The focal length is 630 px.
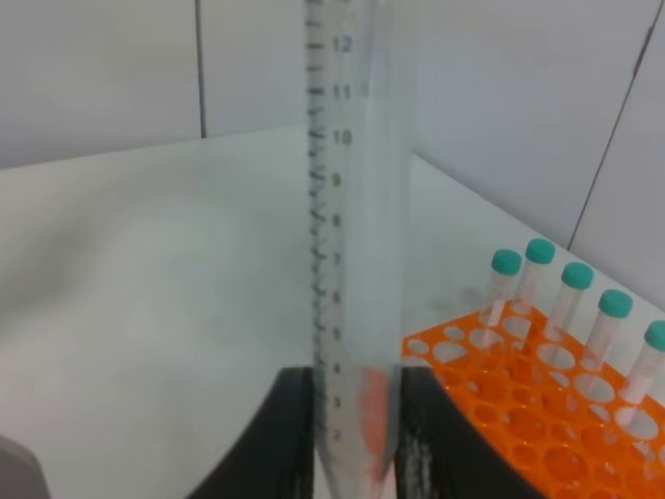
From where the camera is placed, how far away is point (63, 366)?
501 millimetres

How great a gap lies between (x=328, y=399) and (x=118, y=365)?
442 millimetres

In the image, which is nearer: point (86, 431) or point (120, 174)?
point (86, 431)

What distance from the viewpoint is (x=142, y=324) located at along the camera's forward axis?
0.551 metres

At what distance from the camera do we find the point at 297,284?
62.5cm

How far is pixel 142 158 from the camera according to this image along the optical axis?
0.808 metres

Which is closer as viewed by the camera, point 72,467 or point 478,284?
point 72,467

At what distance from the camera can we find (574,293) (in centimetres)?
48.3

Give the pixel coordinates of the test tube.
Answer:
(353, 239)

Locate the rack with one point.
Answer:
(540,406)

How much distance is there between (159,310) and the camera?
569 millimetres

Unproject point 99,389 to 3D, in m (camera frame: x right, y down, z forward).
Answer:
(-0.179, 0.106, 0.486)

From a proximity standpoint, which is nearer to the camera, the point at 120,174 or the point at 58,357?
the point at 58,357

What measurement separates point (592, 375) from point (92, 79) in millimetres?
645

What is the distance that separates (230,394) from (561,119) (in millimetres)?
483

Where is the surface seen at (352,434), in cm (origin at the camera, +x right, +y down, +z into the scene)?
(0.3, 3.1, 10.7)

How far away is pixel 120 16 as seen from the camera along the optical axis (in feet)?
2.462

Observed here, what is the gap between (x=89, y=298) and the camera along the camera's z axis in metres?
0.572

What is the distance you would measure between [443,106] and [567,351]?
1.500ft
